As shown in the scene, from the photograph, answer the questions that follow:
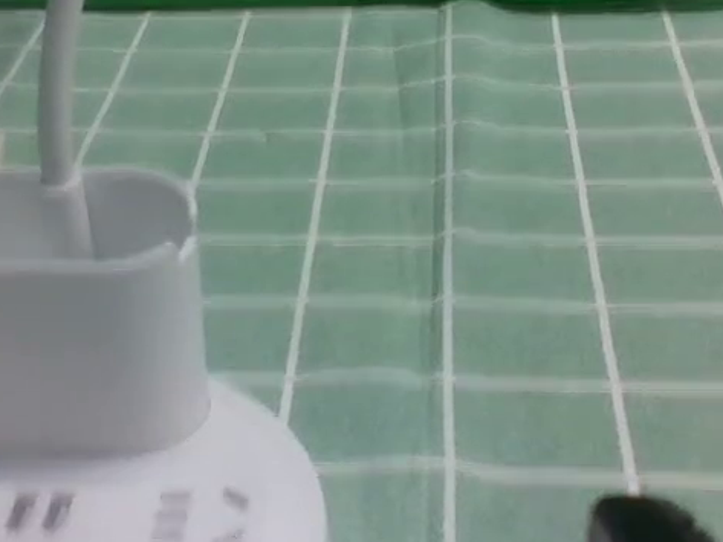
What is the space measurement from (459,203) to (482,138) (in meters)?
0.049

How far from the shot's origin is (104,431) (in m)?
0.338

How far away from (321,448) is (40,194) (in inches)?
4.46

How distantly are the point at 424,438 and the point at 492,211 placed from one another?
12.5cm

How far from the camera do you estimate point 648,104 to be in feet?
1.841

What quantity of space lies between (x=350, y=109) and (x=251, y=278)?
12.4 cm

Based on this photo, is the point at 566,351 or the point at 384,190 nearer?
the point at 566,351

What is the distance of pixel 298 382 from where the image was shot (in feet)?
1.376

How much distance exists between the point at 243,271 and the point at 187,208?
14.2cm

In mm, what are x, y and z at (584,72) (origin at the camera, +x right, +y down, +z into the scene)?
(93, -84, 586)

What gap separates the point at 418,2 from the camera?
64.3 cm

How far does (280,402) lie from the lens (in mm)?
411

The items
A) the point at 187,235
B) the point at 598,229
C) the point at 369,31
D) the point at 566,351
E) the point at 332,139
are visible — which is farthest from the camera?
the point at 369,31

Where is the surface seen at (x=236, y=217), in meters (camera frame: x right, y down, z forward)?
(-0.045, -0.019, 0.499)

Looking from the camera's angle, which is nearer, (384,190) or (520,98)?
(384,190)

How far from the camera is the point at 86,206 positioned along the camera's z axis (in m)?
0.336

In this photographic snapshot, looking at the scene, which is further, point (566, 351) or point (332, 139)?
point (332, 139)

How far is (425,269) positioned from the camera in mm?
468

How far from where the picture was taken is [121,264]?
1.031 ft

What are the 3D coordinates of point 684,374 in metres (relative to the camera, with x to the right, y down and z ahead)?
(0.096, 0.031, 0.420)

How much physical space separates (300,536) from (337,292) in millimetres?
147

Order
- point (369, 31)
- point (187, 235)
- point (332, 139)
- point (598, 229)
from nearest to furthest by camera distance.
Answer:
point (187, 235), point (598, 229), point (332, 139), point (369, 31)

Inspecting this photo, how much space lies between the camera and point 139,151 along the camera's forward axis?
540 mm
